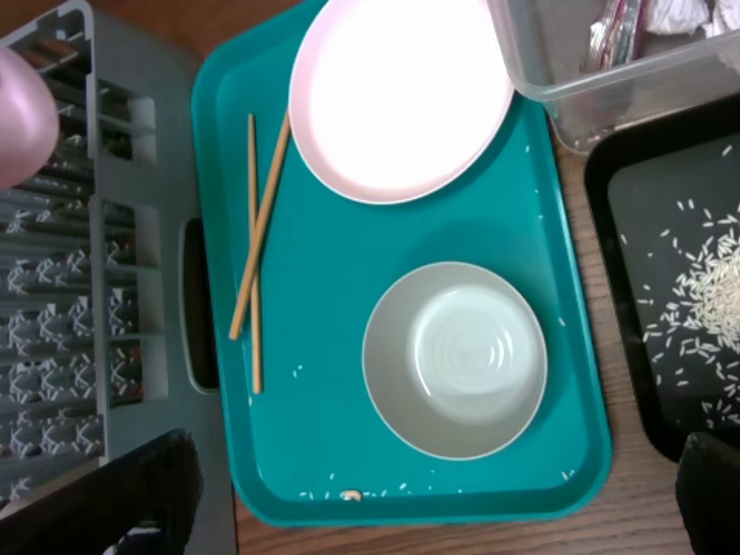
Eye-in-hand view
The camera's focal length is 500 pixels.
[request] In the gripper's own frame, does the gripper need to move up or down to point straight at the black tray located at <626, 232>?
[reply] down
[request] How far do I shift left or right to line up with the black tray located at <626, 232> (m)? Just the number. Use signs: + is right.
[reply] 0.117
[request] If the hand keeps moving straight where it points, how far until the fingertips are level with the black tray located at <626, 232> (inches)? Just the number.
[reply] 8.8
